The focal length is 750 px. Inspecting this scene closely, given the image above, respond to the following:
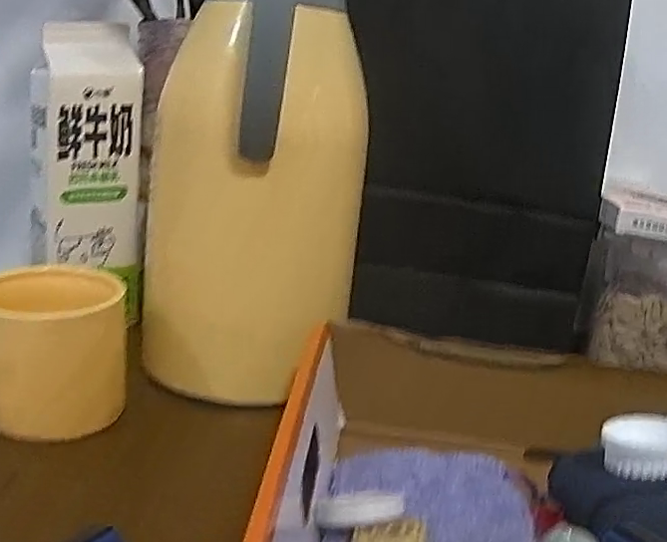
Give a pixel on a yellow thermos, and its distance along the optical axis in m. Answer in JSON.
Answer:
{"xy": [259, 180], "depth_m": 0.429}

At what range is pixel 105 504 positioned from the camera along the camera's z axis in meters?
0.347

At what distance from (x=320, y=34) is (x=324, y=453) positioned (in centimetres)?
24.5

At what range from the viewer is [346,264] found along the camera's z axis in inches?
19.13

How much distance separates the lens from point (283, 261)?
17.59 inches

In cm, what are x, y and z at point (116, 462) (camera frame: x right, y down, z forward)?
(-12.0, 10.3, 38.5)

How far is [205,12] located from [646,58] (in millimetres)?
426

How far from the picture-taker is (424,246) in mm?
587

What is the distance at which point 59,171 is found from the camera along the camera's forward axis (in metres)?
0.513

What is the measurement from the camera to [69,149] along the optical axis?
513 mm

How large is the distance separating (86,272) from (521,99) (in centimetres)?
34.3

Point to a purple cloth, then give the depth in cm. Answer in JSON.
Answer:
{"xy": [439, 509], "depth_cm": 33.2}

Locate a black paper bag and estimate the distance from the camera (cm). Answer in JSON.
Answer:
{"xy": [489, 140], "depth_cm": 56.5}

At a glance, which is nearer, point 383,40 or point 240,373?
point 240,373

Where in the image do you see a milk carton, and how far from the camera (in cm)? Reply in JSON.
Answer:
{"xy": [90, 160], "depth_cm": 52.3}

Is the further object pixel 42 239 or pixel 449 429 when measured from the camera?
pixel 42 239

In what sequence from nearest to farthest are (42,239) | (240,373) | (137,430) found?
(137,430) → (240,373) → (42,239)

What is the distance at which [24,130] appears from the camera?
0.693 metres

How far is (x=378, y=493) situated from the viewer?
352 millimetres

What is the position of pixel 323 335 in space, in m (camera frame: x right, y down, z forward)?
(-0.006, 0.035, 0.408)

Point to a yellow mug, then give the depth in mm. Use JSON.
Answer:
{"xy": [40, 360], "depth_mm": 383}

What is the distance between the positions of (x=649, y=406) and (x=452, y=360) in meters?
0.130
